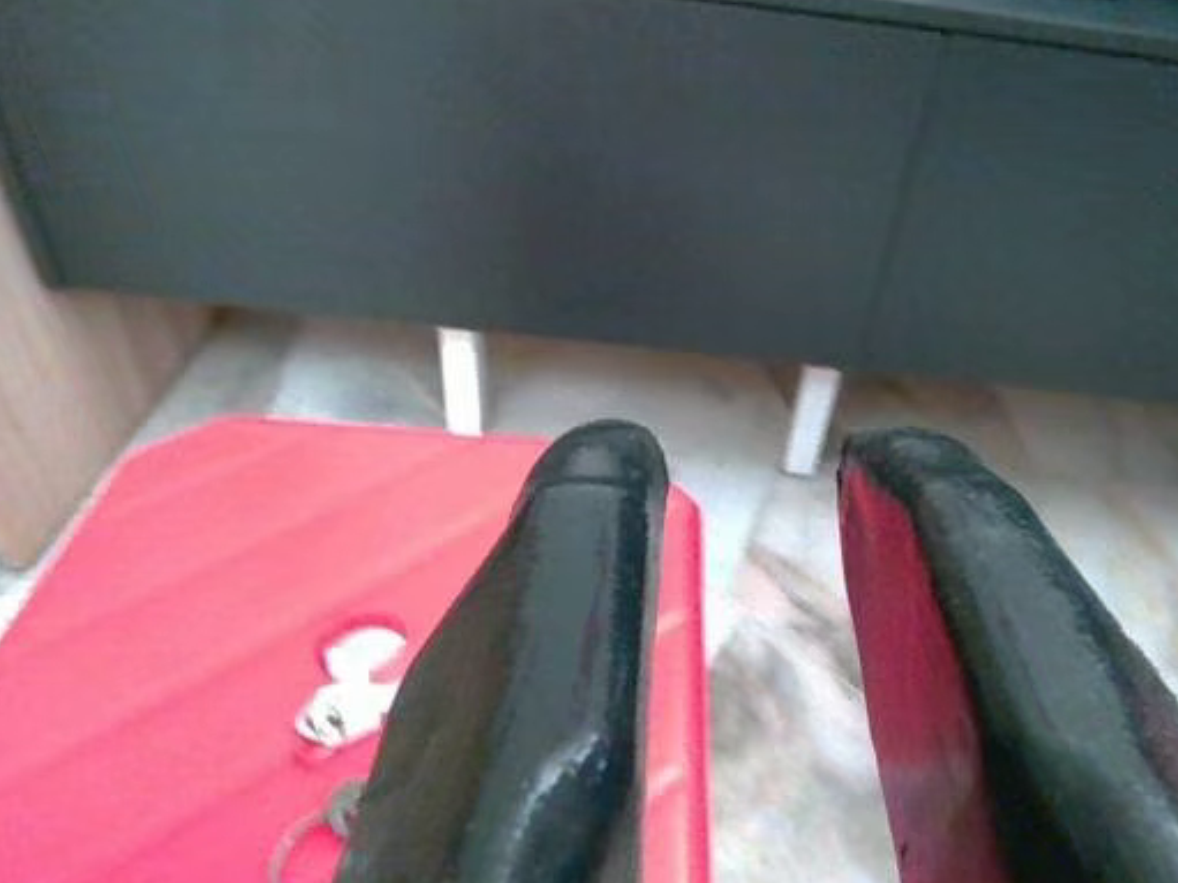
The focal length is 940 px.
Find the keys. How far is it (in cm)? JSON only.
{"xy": [333, 720], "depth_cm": 33.3}
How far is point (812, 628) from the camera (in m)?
0.946
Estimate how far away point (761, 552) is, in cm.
101.8
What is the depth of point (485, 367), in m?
1.055
